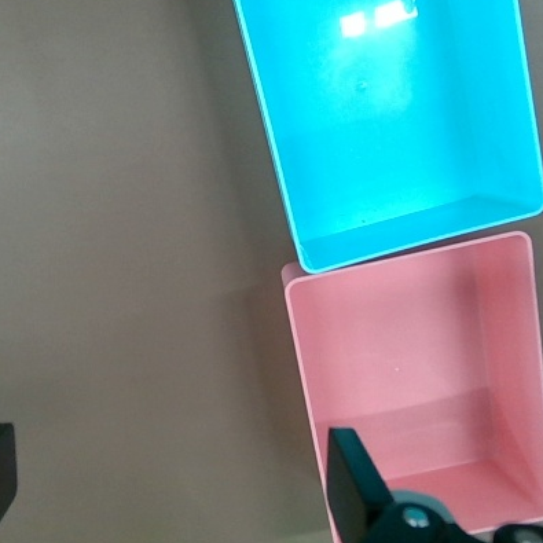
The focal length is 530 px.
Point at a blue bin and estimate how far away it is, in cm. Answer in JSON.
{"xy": [380, 22], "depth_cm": 55.8}
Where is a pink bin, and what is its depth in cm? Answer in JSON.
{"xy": [419, 345], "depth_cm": 62.3}
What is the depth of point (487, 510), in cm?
58.7
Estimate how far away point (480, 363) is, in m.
0.63
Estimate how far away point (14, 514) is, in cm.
66.0
